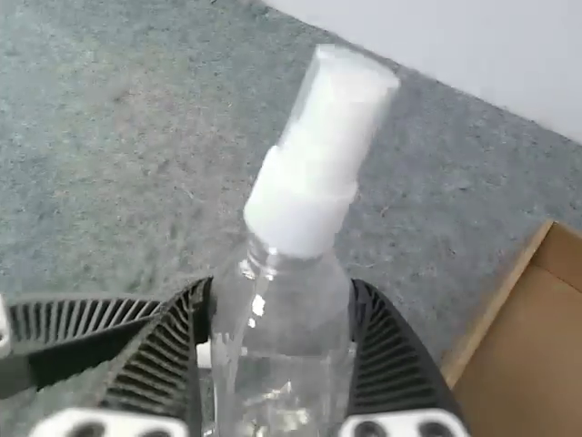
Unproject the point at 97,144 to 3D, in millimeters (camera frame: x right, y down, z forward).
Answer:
(-188, -70, 384)

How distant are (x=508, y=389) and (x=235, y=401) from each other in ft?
0.850

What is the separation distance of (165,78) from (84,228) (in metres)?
0.186

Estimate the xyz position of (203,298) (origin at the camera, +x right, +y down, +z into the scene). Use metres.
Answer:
(-0.028, 0.023, 0.119)

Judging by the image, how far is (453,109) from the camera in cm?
43.2

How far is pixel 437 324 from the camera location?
1.019 feet

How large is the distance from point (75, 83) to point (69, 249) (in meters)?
0.200

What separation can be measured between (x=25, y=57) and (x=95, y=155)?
0.179 m

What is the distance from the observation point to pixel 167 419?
81 millimetres

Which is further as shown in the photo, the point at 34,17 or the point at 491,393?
the point at 34,17

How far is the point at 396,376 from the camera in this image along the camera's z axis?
9.3 cm

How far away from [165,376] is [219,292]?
0.111ft

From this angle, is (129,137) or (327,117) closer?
(327,117)

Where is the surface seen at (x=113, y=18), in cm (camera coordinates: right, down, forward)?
(-22.1, -23.7, 48.7)

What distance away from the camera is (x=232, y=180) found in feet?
1.196

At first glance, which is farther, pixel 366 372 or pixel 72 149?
pixel 72 149

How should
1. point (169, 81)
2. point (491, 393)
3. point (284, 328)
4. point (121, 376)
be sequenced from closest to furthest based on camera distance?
point (121, 376) < point (284, 328) < point (491, 393) < point (169, 81)

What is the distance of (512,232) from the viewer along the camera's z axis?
35.8 centimetres

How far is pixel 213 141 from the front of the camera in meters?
0.389

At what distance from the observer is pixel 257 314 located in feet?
0.386

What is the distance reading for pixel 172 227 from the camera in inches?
13.32

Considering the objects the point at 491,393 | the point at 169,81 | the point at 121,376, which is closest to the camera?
the point at 121,376

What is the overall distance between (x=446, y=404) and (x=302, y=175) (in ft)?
0.192
